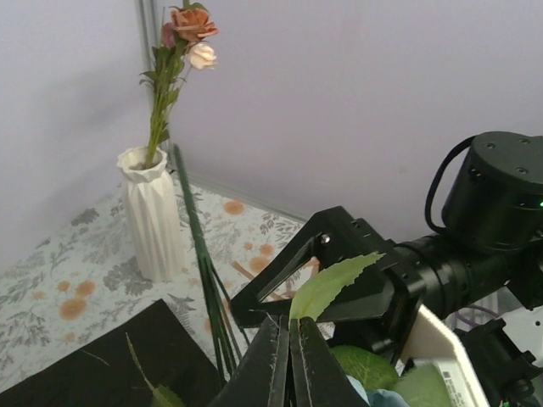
For the log: distance between the spot at pixel (x=174, y=30) and the spot at pixel (x=115, y=303) (centimeters)?
about 44.2 cm
What's the distance from my viewpoint to the spot at pixel (x=320, y=217) (centimeters)?
about 22.1 cm
Depth reading at the spot at pixel (x=174, y=30) (centimeters)?
about 46.9 cm
Looking from the camera, how much further away is the spot at pixel (x=304, y=214) than the spot at pixel (x=499, y=214) (centimeters)?
about 67.2 cm
